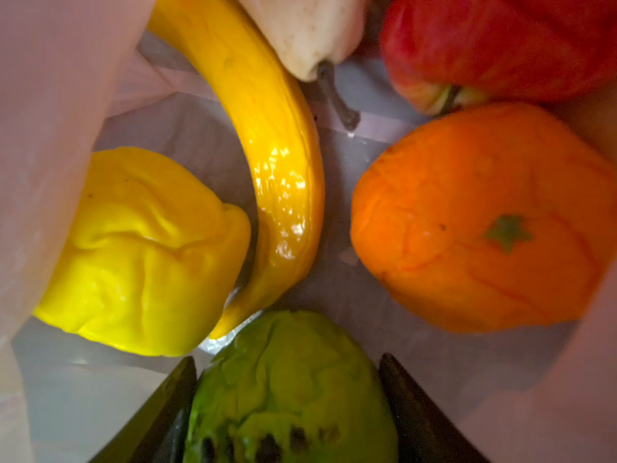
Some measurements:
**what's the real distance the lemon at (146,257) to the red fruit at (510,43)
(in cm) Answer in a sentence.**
I get 10.0 cm.

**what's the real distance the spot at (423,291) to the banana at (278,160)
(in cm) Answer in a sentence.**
I get 5.9 cm.

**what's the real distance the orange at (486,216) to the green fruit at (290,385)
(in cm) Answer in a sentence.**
I get 6.2 cm.

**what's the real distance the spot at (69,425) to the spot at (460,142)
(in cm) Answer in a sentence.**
I get 22.5 cm.

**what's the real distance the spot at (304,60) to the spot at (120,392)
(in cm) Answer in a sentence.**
I get 17.3 cm.

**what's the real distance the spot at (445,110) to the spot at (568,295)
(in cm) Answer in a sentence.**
I get 5.7 cm.

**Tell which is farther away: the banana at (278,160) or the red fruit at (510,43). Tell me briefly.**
Looks like the banana.

